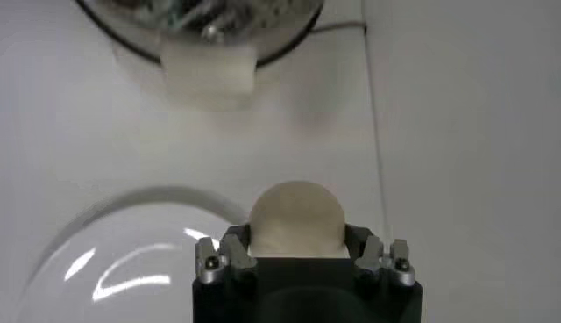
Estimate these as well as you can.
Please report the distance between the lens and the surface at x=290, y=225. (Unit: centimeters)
21.3 centimeters
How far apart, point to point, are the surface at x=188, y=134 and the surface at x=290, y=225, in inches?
11.1 inches
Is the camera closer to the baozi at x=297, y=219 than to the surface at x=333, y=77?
yes
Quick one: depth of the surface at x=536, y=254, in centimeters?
26.4 centimeters
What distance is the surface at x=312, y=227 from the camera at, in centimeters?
21.3 centimeters
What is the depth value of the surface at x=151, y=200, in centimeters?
41.0 centimeters
